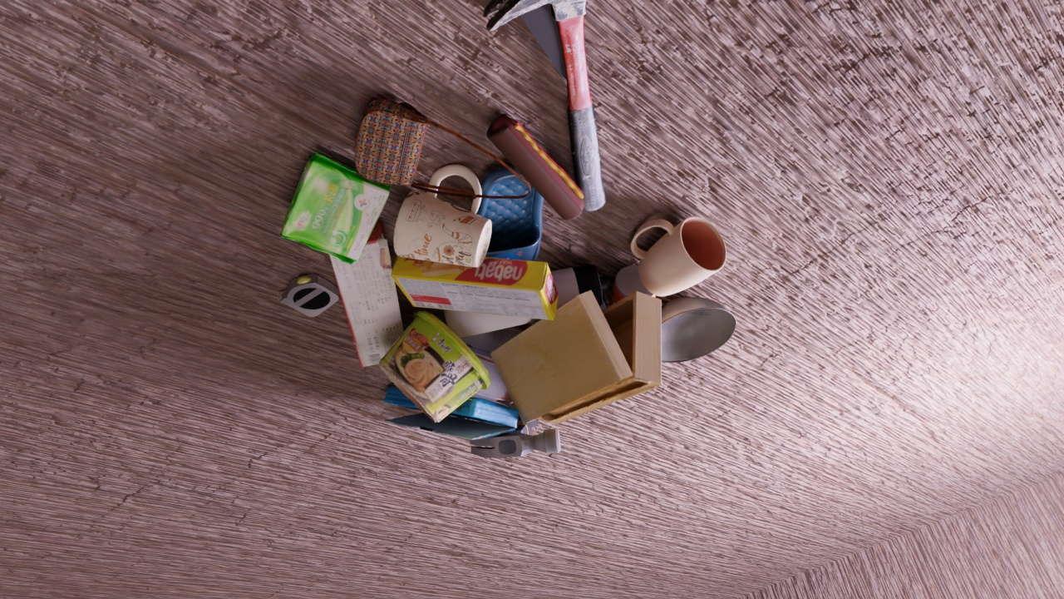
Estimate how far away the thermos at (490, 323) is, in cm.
108.7
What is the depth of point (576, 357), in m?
1.001
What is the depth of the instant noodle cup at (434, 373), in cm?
105.6
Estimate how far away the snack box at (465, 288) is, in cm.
97.5
